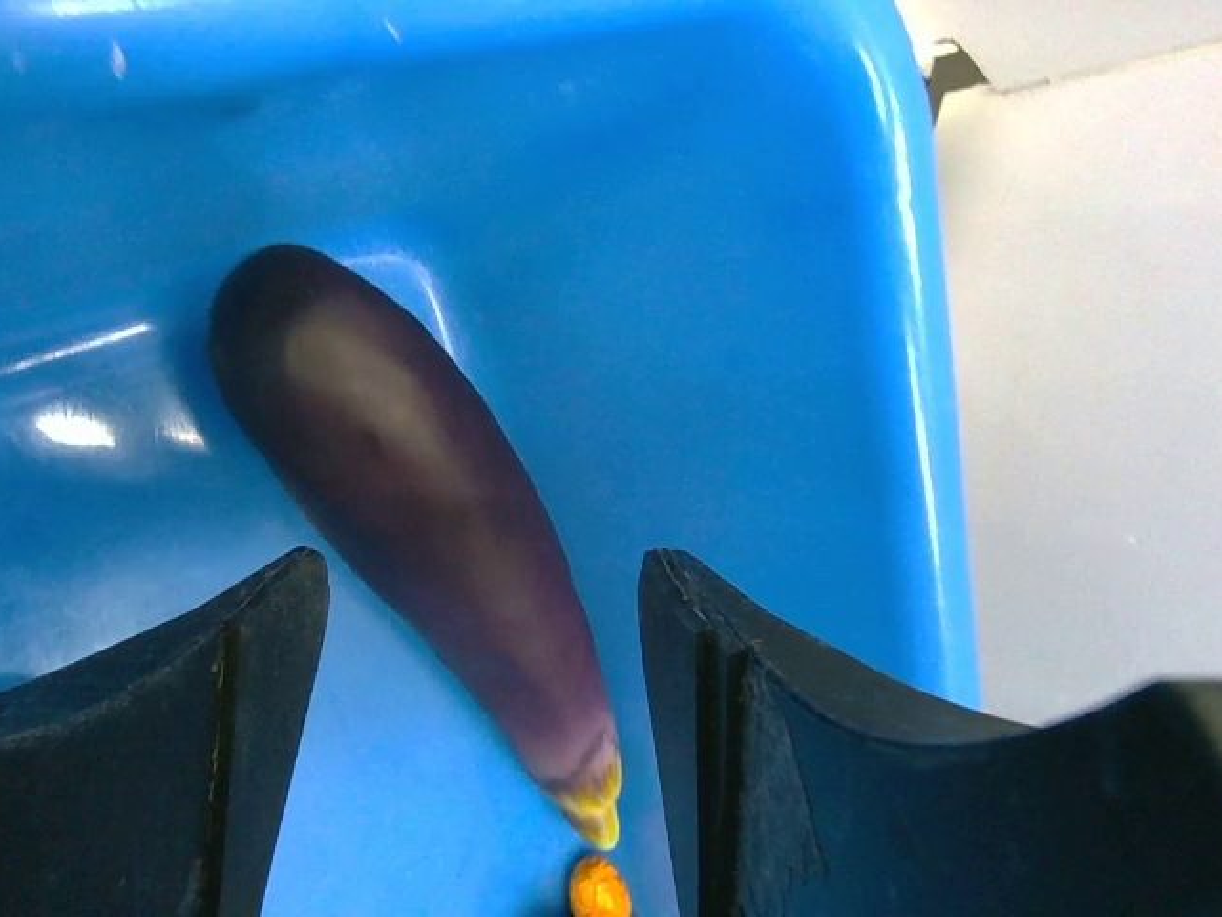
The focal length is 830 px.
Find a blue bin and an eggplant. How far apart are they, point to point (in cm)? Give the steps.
Blue bin: pixel (617, 176), depth ≈ 16.4 cm
Eggplant: pixel (359, 409), depth ≈ 16.5 cm
Offset across the image ≈ 6.9 cm
Depth offset = 16.5 − 16.4 = 0.1 cm
Total distance = √(offset across the image² + depth offset²) = √(6.9² + 0.1²) = 6.9 cm
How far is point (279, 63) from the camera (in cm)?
8.7
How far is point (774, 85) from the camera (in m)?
0.131
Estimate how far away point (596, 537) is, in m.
0.222
